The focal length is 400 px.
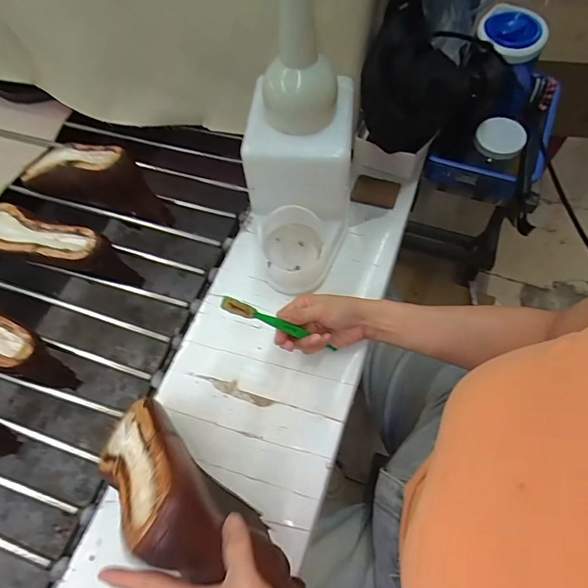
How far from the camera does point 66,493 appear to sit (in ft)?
2.145

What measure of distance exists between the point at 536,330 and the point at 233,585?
38.8 cm

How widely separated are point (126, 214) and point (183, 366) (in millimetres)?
318

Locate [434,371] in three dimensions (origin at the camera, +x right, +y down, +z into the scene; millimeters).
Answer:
(220, 122, 635)

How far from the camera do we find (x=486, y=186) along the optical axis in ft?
2.915

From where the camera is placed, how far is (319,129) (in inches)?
19.35

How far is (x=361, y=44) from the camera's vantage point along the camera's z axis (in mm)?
654

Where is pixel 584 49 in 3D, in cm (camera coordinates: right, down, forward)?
(80.0, -67.3, 111.3)

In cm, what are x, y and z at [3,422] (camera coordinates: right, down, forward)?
(-39.4, 17.4, 54.9)

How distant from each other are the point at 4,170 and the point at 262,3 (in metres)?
0.617

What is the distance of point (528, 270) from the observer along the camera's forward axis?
4.933ft

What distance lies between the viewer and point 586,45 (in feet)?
3.639

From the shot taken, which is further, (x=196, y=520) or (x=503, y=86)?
(x=503, y=86)

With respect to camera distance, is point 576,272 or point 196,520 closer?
point 196,520

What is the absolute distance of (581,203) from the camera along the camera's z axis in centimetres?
163.1

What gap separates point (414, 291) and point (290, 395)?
0.735 m

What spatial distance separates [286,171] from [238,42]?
0.173m

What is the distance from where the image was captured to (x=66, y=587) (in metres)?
0.426

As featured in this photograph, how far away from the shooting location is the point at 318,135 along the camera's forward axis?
0.493 meters

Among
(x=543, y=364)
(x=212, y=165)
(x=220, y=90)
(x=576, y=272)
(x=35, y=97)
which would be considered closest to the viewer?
(x=543, y=364)

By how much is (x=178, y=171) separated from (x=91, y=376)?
40.3cm

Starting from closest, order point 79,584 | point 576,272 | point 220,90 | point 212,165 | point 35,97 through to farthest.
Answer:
1. point 79,584
2. point 220,90
3. point 212,165
4. point 35,97
5. point 576,272

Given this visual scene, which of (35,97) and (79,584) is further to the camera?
(35,97)
